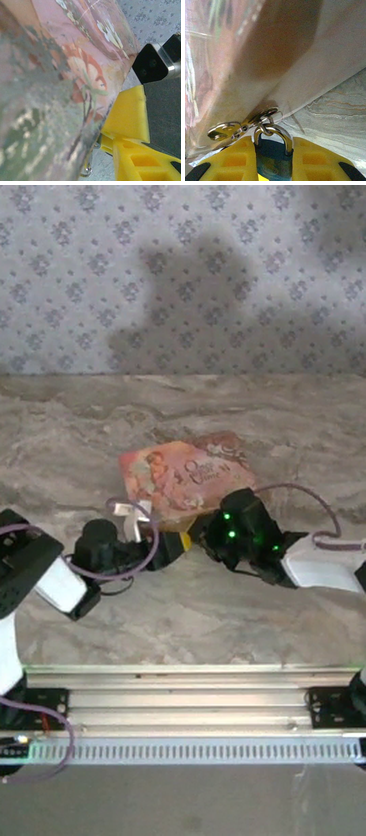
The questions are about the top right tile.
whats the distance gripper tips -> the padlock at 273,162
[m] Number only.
0.01

